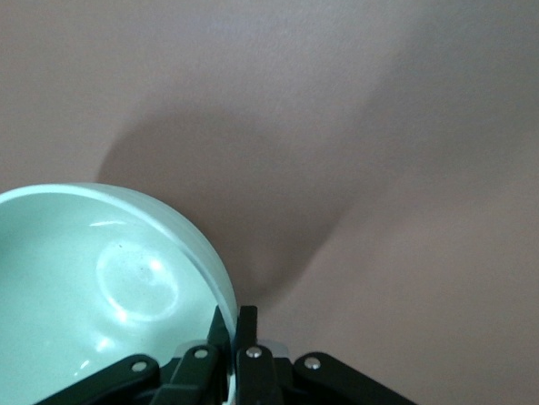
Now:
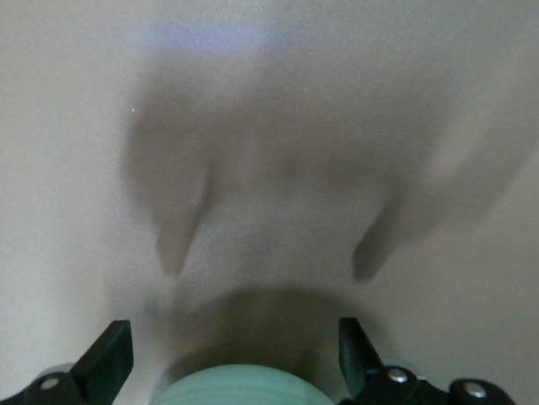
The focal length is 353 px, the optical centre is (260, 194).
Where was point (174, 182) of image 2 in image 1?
[144, 53]
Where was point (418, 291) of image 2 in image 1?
[311, 192]
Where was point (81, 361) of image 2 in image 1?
on the gripper
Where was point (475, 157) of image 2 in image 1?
[363, 80]
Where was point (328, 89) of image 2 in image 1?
[267, 5]
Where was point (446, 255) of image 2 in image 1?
[336, 161]
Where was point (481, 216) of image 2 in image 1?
[364, 131]
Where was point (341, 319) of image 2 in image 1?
on the gripper
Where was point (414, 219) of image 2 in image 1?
[314, 123]
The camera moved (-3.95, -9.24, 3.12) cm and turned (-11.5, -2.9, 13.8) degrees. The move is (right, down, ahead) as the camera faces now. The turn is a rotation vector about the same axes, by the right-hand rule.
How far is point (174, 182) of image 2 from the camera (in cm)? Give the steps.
Same point in image 1: (144, 53)
Lens distortion: small
Without the rotation = (144, 53) rotated by (11.5, 2.9, -13.8) degrees = (112, 1)
Disparity in y = 1 - 182 = -181 px
Pixels from centre = 1 - 194 = -193 px
Depth = (focal length · move down - pixels from centre · move ahead) / disparity = (353 · (-9.24) - (-193) · 3.12) / (-181) = (-3261.72 - (-602.16)) / (-181) = -2659.56 / (-181) = 14.7 cm
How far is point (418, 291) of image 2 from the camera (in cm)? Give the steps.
Same point in image 1: (311, 192)
Lens distortion: small
Without the rotation = (311, 192) rotated by (11.5, 2.9, -13.8) degrees = (320, 106)
Disparity in y = 106 - 291 = -185 px
Pixels from centre = 106 - 194 = -88 px
Depth = (focal length · move down - pixels from centre · move ahead) / disparity = (353 · (-9.24) - (-88) · 3.12) / (-185) = (-3261.72 - (-274.56)) / (-185) = -2987.16 / (-185) = 16.1 cm
